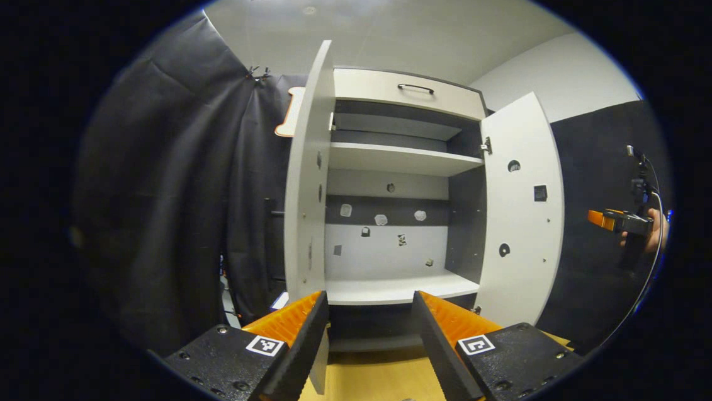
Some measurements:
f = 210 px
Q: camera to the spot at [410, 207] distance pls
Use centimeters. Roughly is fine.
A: 75
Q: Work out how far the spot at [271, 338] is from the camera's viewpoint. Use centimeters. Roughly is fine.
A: 7
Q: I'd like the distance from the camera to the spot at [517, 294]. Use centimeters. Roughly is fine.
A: 31
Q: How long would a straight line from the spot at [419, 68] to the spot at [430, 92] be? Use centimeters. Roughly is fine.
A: 141
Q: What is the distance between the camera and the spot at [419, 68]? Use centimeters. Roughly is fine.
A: 143
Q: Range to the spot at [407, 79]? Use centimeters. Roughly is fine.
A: 52
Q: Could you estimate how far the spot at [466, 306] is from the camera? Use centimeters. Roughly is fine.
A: 50
